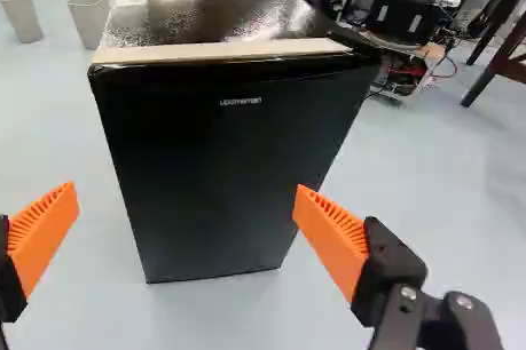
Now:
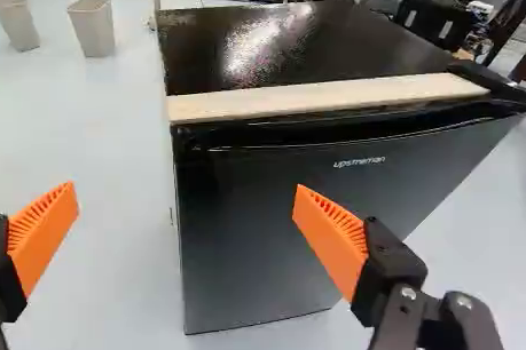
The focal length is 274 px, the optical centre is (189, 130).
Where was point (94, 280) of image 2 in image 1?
[72, 237]
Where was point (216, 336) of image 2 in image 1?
[173, 286]
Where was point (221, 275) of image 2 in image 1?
[161, 212]
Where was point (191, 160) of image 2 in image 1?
[107, 93]
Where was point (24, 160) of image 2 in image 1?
[20, 137]
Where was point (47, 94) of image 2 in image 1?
[46, 81]
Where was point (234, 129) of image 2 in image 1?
[138, 70]
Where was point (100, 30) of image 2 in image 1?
[97, 23]
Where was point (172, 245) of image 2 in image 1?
hidden
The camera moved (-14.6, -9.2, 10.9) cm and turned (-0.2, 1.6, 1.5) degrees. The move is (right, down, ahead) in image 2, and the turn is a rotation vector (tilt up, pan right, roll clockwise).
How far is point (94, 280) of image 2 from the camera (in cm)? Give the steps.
In image 1: (72, 237)
Lens distortion: small
With the camera's turn undone = (72, 237) rotated by (0.2, -1.6, -1.5) degrees = (66, 240)
Disparity in y = 240 - 280 = -40 px
Pixels from centre = 240 - 130 = 110 px
Depth = (focal length × move down - pixels from centre × move ahead) / disparity = (274 × (-9.2) - 110 × 10.9) / (-40) = (-2520.8 - 1199) / (-40) = -3719.8 / (-40) = 93.0 cm
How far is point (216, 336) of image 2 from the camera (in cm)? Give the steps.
In image 1: (173, 286)
Lens distortion: small
With the camera's turn undone = (173, 286) rotated by (0.2, -1.6, -1.5) degrees = (169, 285)
Disparity in y = 285 - 336 = -51 px
Pixels from centre = 285 - 130 = 155 px
Depth = (focal length × move down - pixels from centre × move ahead) / disparity = (274 × (-9.2) - 155 × 10.9) / (-51) = (-2520.8 - 1689.5) / (-51) = -4210.3 / (-51) = 82.6 cm
